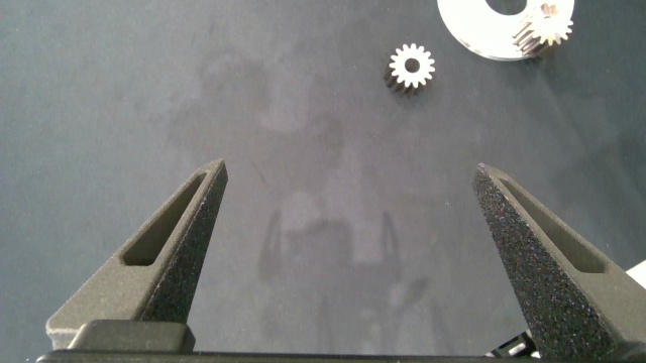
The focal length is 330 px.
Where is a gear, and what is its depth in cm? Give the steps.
Position in the image: (409, 71)
Edge pixels: (400, 91), (420, 46)
Size in the image = √((420 - 400)² + (91 - 46)²) = 49 px
Real size ≈ 4.4 cm
Distance = focal length × real size / size in the image = 330 × 4.4 / 49 = 29.6 cm
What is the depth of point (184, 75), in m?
0.317
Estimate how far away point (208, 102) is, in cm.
31.6
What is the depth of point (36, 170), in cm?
30.4
